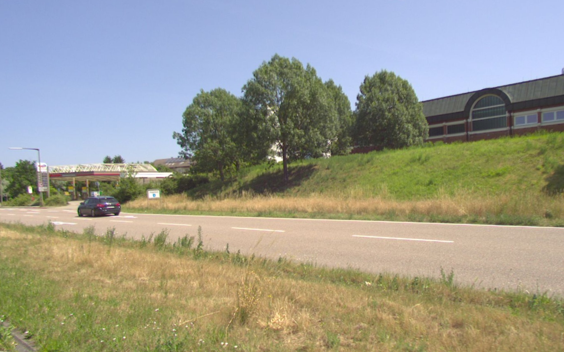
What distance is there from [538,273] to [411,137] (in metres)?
33.5

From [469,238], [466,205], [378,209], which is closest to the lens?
[469,238]

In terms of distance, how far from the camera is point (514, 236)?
10085 millimetres

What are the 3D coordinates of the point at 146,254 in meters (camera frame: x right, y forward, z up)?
(-2.94, 8.96, -1.68)

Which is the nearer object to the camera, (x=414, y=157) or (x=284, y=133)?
(x=414, y=157)

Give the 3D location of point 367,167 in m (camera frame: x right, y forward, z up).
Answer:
(6.58, 31.26, 0.61)

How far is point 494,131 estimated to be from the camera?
40.1 m

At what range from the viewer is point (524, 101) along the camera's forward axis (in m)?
37.8

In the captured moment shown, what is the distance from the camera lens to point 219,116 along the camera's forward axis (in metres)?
41.7

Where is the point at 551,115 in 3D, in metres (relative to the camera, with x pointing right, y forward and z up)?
(27.79, 41.30, 6.11)

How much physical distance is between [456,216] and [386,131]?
26895 mm

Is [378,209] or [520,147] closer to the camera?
[378,209]

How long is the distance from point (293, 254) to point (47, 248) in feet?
21.2

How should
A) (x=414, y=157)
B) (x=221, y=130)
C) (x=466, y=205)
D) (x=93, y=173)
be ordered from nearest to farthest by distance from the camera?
(x=466, y=205) → (x=414, y=157) → (x=221, y=130) → (x=93, y=173)

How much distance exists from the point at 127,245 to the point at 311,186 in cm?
2233

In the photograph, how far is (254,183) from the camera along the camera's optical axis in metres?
40.3

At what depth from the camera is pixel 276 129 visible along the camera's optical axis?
107ft

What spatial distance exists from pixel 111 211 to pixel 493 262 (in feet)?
85.6

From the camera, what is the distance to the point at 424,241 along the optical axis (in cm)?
1033

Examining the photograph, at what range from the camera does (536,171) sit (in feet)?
68.9

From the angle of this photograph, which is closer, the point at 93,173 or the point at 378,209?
the point at 378,209

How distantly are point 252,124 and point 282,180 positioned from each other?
21.3 ft

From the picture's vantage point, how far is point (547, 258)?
290 inches
